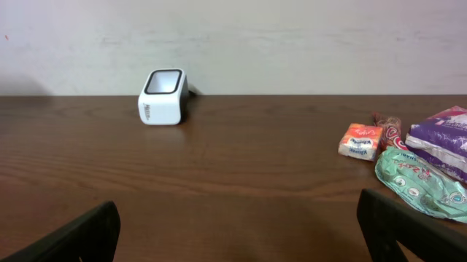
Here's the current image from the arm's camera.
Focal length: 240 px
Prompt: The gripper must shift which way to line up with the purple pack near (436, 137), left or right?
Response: Right.

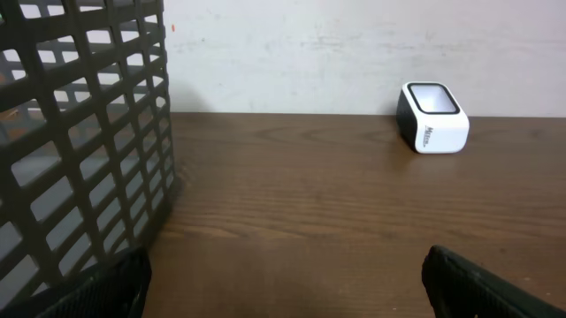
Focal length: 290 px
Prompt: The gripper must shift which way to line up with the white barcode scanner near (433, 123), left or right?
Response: Right.

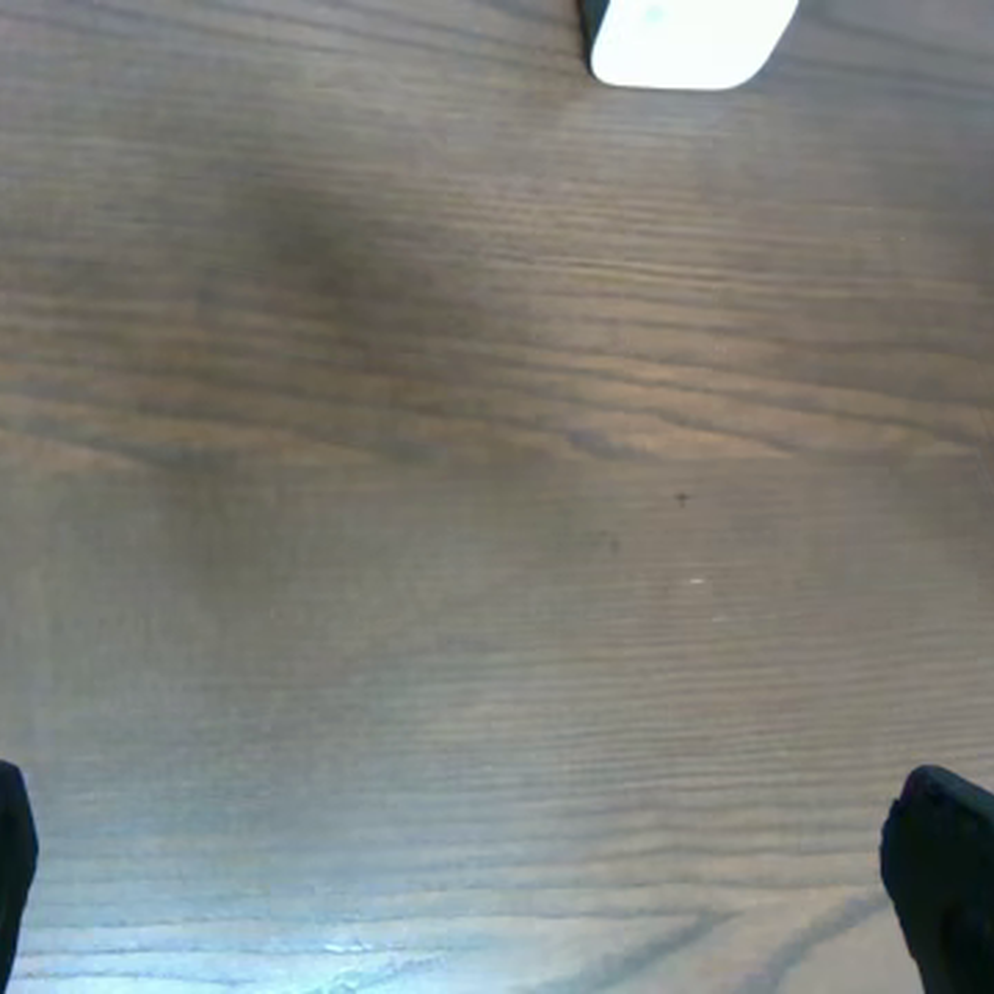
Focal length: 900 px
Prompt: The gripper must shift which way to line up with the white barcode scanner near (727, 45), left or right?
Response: Right.

